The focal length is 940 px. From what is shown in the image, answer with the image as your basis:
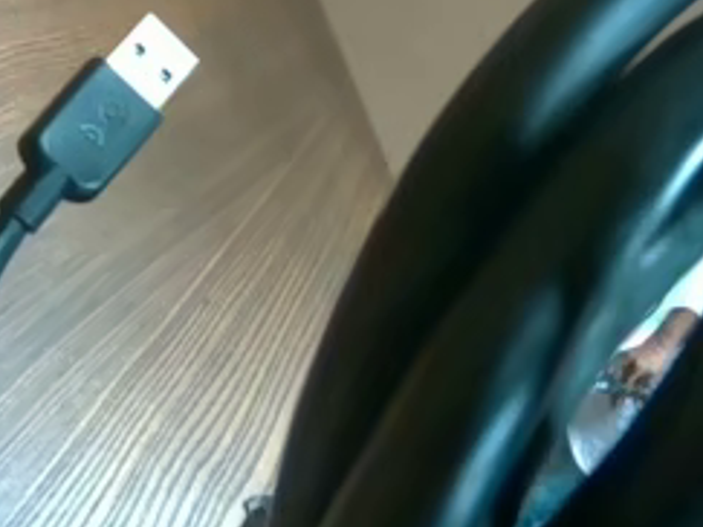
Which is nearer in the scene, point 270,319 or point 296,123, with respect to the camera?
point 270,319

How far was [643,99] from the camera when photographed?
0.075 meters

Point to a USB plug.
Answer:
(148, 68)

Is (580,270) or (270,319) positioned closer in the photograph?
(580,270)

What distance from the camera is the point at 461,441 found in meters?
0.068

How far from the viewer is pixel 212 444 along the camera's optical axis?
49.2 cm

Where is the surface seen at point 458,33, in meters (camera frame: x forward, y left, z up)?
(0.894, -0.103, 0.221)

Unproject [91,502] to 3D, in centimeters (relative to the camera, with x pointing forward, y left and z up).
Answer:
(39.0, 10.8, -9.8)

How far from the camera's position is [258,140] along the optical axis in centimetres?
66.7

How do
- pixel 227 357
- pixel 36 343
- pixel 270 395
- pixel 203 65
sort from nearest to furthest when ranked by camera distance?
pixel 36 343 → pixel 227 357 → pixel 270 395 → pixel 203 65

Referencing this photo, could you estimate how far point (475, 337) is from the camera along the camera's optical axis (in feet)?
0.229

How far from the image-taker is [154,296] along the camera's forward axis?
0.481 m

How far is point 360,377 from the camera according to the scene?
7.5 centimetres

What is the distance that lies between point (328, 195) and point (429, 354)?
70.6cm

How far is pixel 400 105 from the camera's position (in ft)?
3.067

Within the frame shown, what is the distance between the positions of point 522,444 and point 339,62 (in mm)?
864

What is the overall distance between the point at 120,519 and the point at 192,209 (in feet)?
0.646
